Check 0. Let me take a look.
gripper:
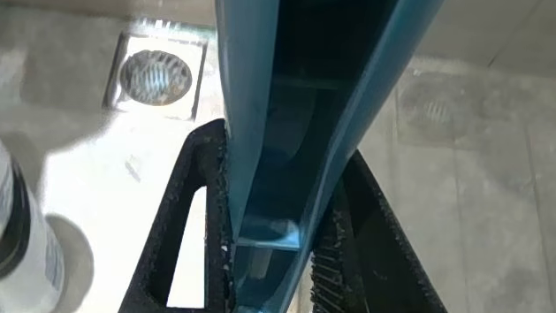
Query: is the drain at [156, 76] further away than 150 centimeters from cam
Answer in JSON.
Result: {"value": false}
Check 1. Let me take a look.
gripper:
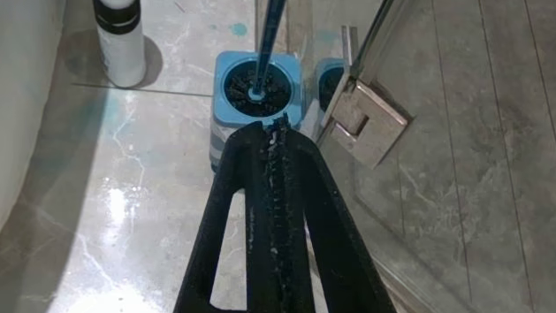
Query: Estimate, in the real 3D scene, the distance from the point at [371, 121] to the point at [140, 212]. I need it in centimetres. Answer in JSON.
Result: {"value_cm": 38.0}
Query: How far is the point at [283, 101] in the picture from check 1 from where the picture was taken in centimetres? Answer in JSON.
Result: {"value_cm": 66.2}
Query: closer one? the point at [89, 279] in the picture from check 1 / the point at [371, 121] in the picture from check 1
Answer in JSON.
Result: {"value": "point at [371, 121] in the picture from check 1"}
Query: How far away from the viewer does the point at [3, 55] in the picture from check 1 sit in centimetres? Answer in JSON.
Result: {"value_cm": 65.0}
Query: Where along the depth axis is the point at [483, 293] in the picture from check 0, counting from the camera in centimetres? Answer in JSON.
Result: {"value_cm": 56.1}
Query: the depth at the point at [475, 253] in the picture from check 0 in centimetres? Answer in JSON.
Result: {"value_cm": 58.2}
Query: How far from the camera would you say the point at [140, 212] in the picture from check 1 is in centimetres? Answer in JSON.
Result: {"value_cm": 75.1}
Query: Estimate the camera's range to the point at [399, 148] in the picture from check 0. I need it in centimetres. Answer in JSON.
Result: {"value_cm": 62.9}
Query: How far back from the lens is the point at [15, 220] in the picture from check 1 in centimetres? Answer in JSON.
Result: {"value_cm": 71.6}
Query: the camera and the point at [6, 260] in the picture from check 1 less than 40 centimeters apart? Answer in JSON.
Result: {"value": false}
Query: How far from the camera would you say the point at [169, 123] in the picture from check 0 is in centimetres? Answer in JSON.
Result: {"value_cm": 60.9}
